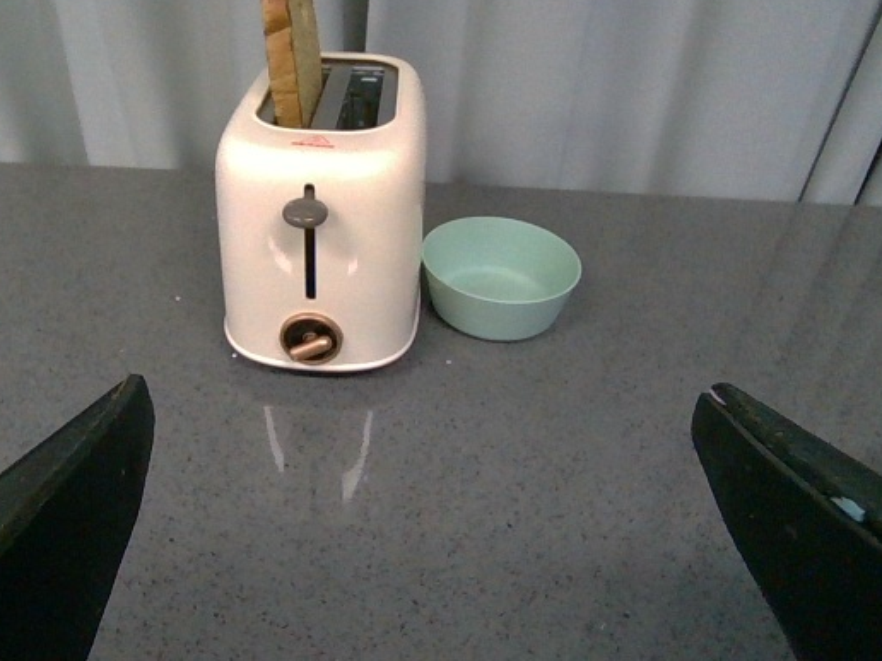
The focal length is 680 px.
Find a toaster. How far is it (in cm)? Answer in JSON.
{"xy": [317, 200], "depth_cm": 37.2}
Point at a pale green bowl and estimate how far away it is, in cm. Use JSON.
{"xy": [503, 275], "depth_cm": 57.2}
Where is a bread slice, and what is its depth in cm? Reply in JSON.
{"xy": [291, 29], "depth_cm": 42.4}
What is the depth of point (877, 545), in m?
0.069
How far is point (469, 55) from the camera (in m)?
0.654
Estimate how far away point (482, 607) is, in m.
0.327
